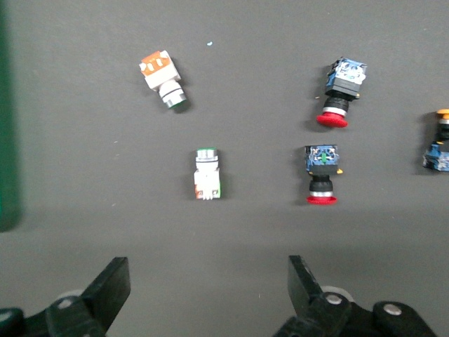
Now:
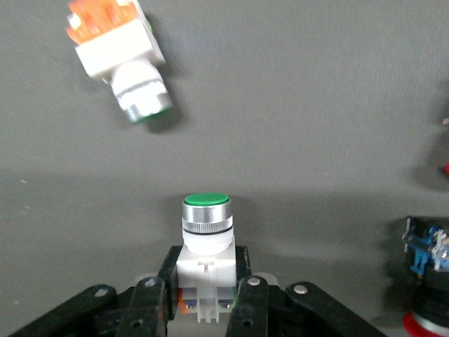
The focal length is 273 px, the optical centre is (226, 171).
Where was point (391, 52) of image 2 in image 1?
[286, 67]
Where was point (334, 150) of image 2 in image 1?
[265, 115]
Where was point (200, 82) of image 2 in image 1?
[198, 87]
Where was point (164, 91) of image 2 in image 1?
[182, 92]
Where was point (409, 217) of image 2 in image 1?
[305, 146]
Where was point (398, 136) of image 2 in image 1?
[295, 106]
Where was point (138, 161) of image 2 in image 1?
[171, 128]
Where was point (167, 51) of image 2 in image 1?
[182, 74]
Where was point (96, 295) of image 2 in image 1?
on the gripper
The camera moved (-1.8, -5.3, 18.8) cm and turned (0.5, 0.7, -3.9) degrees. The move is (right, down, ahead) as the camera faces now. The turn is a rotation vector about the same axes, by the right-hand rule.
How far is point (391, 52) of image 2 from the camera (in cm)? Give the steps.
Same point in image 1: (286, 67)
Lens distortion: small
Corrected for the turn = (286, 67) rotated by (-0.5, -0.7, 3.9) degrees = (289, 74)
Parallax in x = 289 - 391 = -102 px
Pixels from centre = 289 - 226 = 63 px
Depth = (focal length * move right - pixels from centre * move ahead) / parallax = (273 * (-1.8) - 63 * 18.8) / (-102) = (-491.4 - 1184.4) / (-102) = -1675.8 / (-102) = 16.4 cm
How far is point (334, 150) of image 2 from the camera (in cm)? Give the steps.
Same point in image 1: (265, 115)
Lens distortion: small
Corrected for the turn = (265, 115) rotated by (-0.5, -0.7, 3.9) degrees = (265, 120)
Parallax in x = 265 - 334 = -69 px
Pixels from centre = 265 - 226 = 39 px
Depth = (focal length * move right - pixels from centre * move ahead) / parallax = (273 * (-1.8) - 39 * 18.8) / (-69) = (-491.4 - 733.2) / (-69) = -1224.6 / (-69) = 17.7 cm
